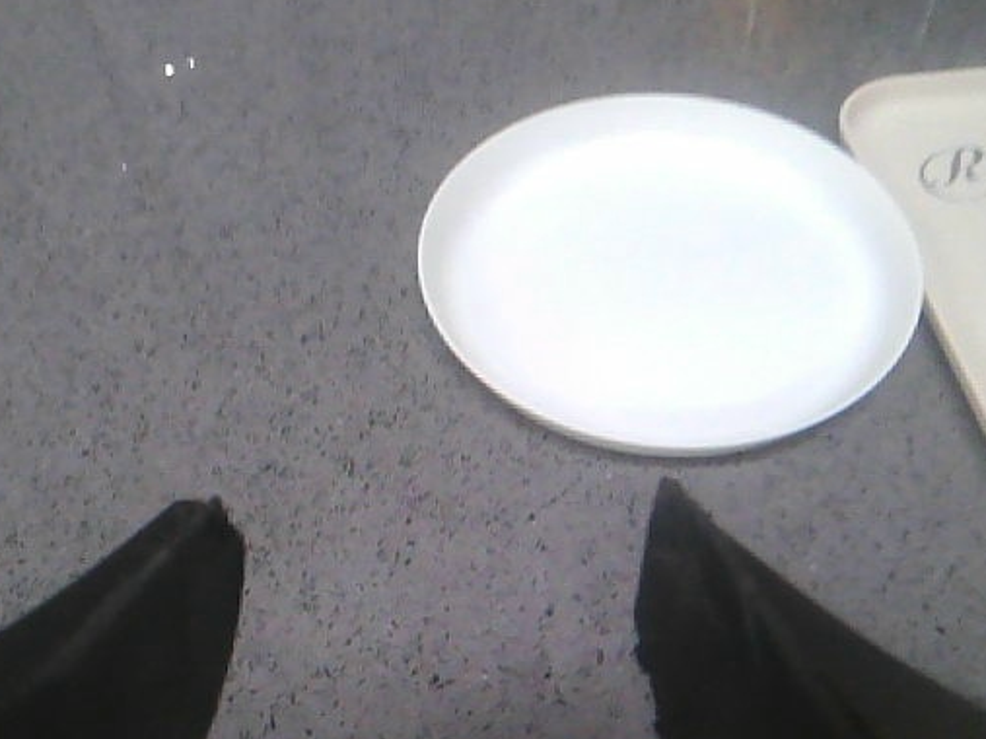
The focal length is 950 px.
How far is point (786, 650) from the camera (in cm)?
8.3
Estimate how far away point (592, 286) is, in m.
0.378
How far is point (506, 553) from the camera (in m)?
0.310
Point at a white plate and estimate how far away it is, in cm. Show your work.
Position in the image: (669, 275)
Opposite edges: (421, 275), (920, 275)
Apparent span = 920 - 421 = 499 px
Real span ≈ 18.2 cm
Distance = focal length * real span / apparent span = 950 * 18.2 / 499 = 34.6 cm
